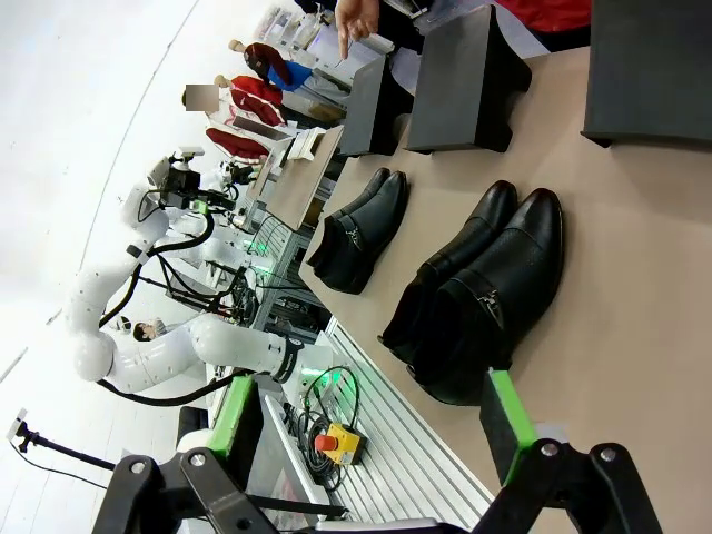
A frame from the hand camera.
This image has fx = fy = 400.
How far does the camera sit from the surface at (x=160, y=61), in cm? Just the number. 359.6
How far does the camera sit from the surface at (x=629, y=109), in cm? Just the number. 30.7
How far does the camera sit from the surface at (x=119, y=135), in cm? Just the number. 358.1
How far does the camera sit from the surface at (x=675, y=61), in cm? Just the number. 24.5
